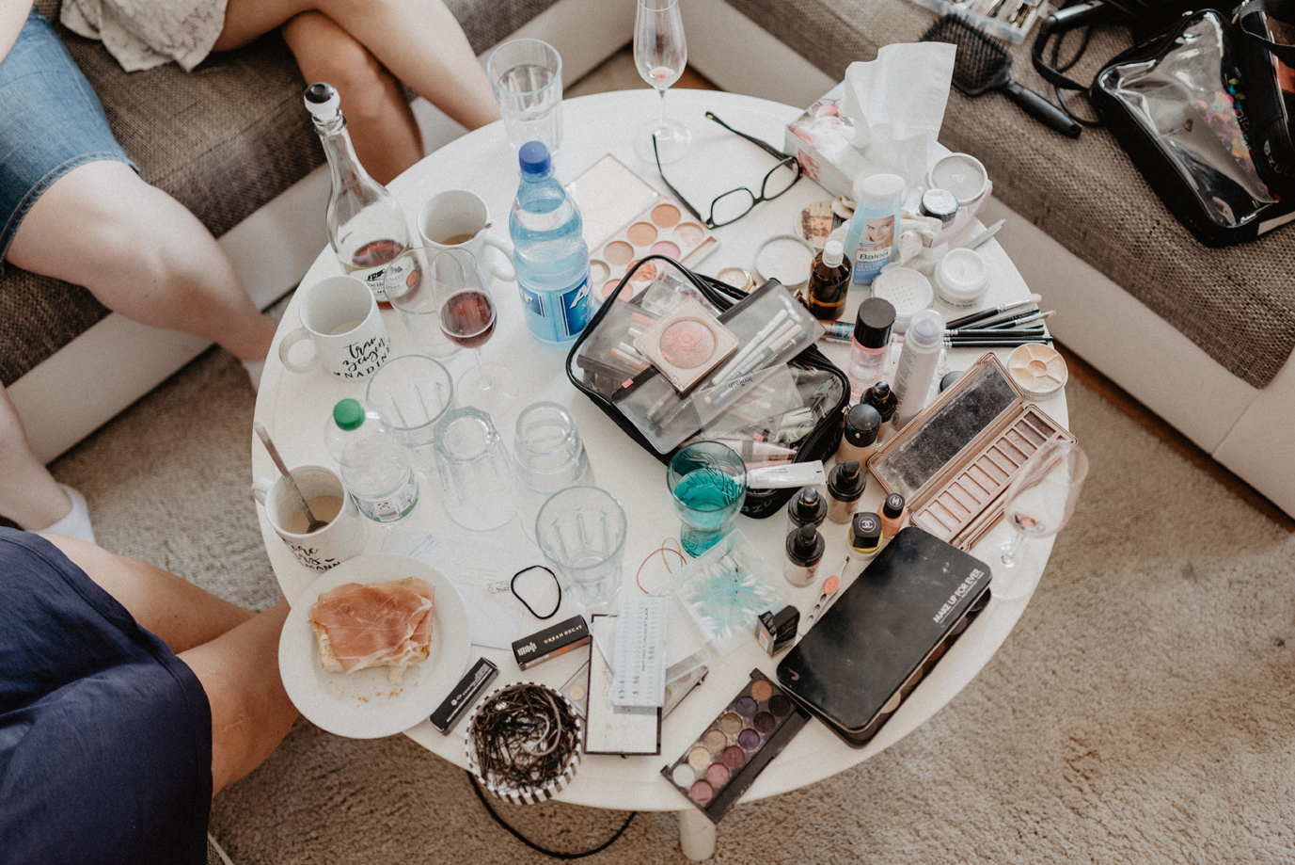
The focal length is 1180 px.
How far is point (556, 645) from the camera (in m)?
1.142
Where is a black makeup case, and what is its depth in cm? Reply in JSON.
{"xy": [727, 308], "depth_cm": 127.2}
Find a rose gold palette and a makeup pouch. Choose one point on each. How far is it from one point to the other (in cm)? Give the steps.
Rose gold palette: at (964, 454), depth ≈ 120.5 cm
Makeup pouch: at (708, 401), depth ≈ 120.5 cm
Offset across the image ≈ 26.7 cm
Depth offset = 120.5 − 120.5 = 0.0 cm
Distance = √(offset across the image² + depth offset²) = √(26.7² + 0.0²) = 26.7 cm
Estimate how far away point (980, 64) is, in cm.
165.5
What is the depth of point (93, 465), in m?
1.800
